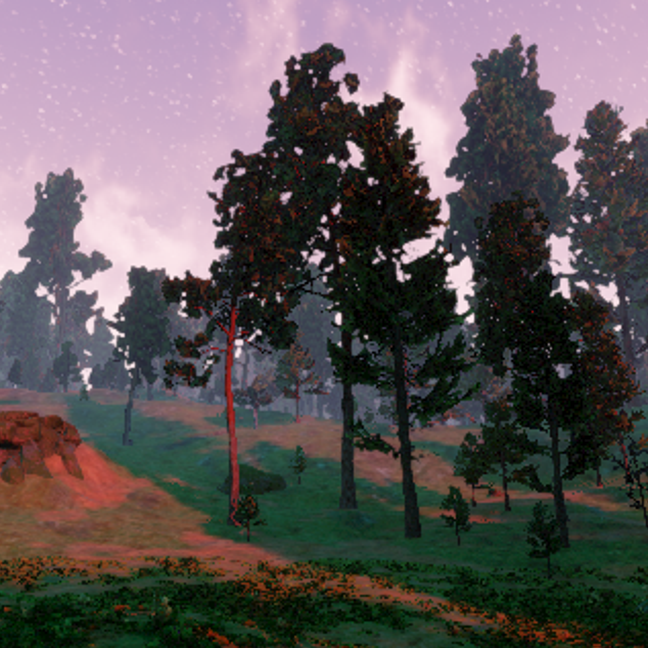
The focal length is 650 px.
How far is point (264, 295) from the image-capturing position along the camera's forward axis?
167 feet

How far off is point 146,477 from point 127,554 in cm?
2432

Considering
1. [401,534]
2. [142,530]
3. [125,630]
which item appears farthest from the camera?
[401,534]

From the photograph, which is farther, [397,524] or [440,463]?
[440,463]

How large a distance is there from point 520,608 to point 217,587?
475 inches

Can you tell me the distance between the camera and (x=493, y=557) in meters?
38.5

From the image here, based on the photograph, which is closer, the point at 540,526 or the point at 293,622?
the point at 293,622

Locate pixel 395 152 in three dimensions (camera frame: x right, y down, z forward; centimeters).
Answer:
(491, -1254, 4960)

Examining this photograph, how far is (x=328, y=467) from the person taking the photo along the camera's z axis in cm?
7113

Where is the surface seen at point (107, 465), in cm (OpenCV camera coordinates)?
(-1981, 1287, 5692)

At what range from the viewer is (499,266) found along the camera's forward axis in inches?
1988

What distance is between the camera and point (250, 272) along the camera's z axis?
5106 centimetres

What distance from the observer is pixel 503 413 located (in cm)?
5458

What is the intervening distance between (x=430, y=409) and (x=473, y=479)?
1602cm

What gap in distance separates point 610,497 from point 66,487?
146ft

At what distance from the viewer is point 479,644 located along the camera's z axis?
18.9 meters

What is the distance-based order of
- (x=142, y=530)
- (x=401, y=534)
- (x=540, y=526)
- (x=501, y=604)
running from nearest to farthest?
(x=501, y=604) < (x=540, y=526) < (x=142, y=530) < (x=401, y=534)

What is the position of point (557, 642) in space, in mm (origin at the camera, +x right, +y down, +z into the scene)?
(6297, 8863, 18995)

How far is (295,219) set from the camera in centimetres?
5337

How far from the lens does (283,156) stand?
2212 inches

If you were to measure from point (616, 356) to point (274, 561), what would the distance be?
41.0m

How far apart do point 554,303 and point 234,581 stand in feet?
84.0

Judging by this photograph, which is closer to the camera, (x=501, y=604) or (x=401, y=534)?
(x=501, y=604)
